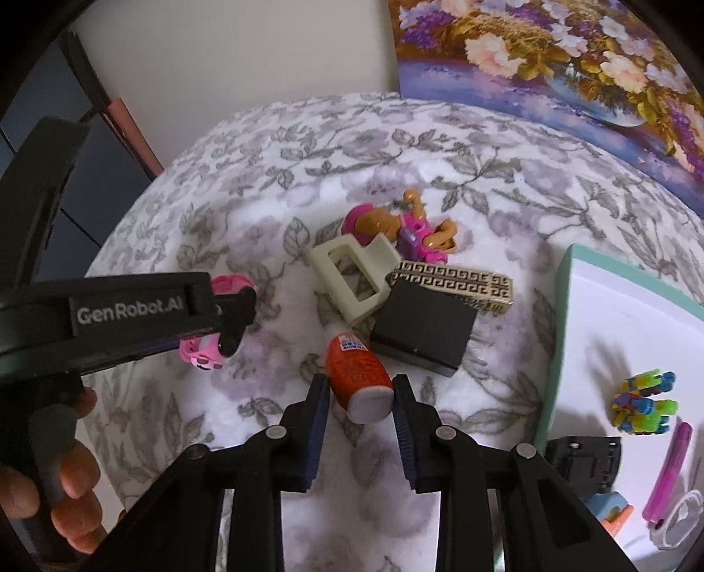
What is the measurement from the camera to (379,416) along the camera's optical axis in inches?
4.48

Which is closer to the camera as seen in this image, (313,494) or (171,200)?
(313,494)

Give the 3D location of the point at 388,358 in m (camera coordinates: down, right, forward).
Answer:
(0.030, 0.020, 0.165)

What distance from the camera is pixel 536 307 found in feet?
0.51

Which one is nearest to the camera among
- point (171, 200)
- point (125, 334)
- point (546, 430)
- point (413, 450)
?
point (125, 334)

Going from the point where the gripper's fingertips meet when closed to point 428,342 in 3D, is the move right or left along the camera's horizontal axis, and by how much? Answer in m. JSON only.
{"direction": "right", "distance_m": 0.036}

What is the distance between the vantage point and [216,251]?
249 millimetres

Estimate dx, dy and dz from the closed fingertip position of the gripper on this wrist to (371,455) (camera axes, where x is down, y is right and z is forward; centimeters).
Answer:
(4.7, 0.7, 1.1)

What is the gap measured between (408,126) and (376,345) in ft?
0.98

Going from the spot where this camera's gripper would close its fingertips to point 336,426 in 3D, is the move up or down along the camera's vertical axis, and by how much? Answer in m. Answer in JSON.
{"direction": "down", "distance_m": 0.033}

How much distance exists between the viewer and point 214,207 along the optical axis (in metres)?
0.29

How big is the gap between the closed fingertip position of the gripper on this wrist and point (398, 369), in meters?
0.04

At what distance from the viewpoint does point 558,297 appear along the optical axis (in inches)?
5.76

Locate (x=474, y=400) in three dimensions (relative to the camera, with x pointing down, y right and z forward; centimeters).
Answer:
(5.3, 6.9, 14.1)

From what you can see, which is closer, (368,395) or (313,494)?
(368,395)

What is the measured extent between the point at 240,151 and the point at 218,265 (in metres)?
0.26

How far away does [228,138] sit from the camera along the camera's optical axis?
42.1cm

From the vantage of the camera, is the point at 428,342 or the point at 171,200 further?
the point at 171,200

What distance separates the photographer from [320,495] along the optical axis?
13.3 cm

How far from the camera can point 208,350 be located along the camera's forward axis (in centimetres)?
13.6

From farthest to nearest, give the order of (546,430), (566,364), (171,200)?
1. (171,200)
2. (566,364)
3. (546,430)

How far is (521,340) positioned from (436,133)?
0.859 ft

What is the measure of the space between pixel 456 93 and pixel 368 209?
0.32 m

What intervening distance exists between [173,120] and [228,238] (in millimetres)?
948

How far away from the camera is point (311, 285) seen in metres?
0.20

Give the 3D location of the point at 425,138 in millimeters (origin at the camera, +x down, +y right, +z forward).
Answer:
(-203, 81, 267)

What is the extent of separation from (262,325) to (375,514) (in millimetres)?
152
